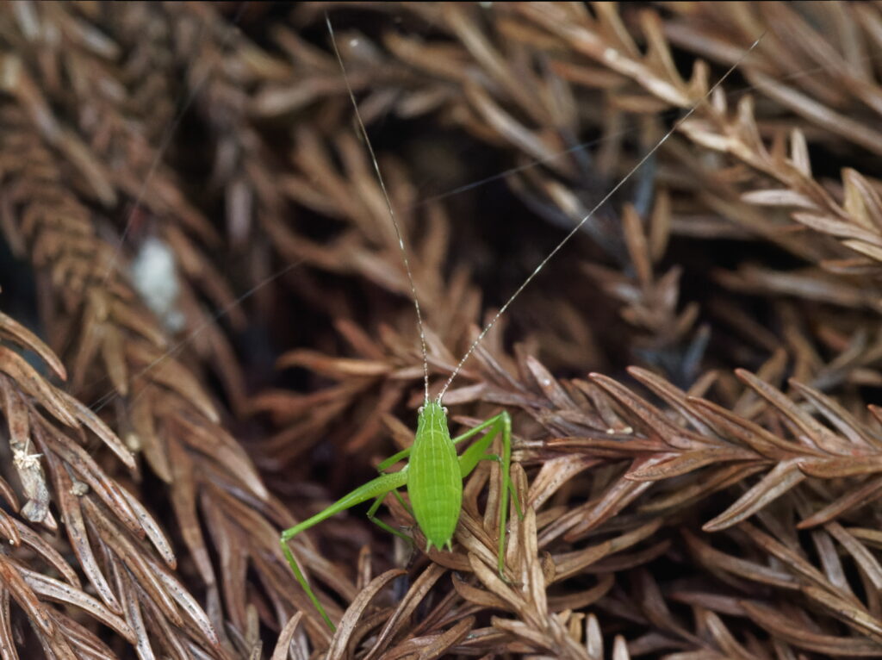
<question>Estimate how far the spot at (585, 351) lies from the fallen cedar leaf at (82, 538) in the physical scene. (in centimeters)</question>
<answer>Roughly 5.5 cm.</answer>
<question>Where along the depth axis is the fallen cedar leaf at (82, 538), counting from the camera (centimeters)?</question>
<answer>Around 8.1 cm.</answer>
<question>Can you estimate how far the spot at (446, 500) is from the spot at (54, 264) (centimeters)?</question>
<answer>approx 4.9 cm</answer>
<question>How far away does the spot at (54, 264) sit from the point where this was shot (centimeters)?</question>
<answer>About 10.3 cm from the camera.</answer>
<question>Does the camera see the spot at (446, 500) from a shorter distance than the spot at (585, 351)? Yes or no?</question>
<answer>Yes.</answer>
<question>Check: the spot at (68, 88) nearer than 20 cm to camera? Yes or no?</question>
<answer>Yes.</answer>
